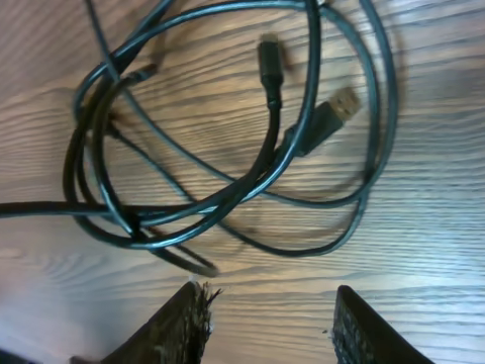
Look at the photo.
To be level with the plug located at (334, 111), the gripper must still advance 3.5 inches.
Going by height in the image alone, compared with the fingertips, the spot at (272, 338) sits lower.
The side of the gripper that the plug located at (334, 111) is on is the right.
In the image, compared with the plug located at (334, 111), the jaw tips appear lower.
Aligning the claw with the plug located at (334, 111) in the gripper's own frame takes 1.1 inches right and 1.4 inches up.
